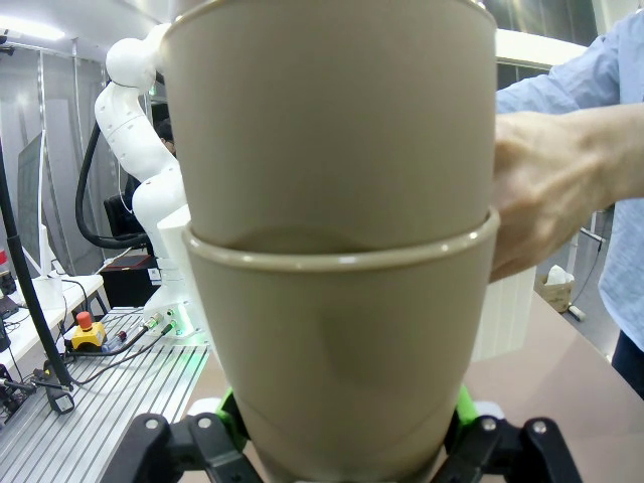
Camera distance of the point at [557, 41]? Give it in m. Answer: 4.420 meters
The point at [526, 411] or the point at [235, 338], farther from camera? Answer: the point at [526, 411]
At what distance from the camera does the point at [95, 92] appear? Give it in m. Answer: 3.719 meters
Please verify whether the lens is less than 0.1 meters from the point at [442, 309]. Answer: yes
